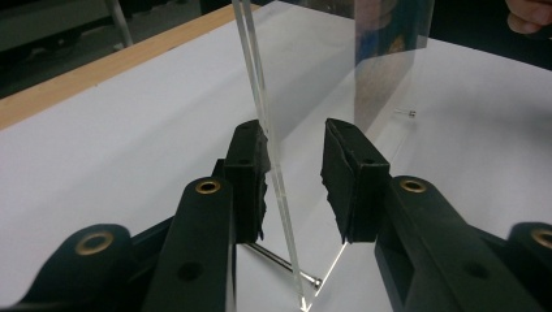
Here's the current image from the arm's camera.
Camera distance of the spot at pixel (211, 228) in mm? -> 63
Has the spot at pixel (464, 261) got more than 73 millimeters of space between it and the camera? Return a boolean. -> False
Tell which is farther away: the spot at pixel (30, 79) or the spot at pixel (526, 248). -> spot at pixel (30, 79)
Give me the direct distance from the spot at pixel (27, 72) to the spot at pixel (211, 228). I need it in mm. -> 2057
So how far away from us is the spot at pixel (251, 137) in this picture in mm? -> 99
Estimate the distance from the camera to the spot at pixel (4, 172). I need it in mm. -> 254
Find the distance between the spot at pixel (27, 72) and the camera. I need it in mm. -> 1540
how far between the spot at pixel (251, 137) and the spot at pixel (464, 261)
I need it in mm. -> 69
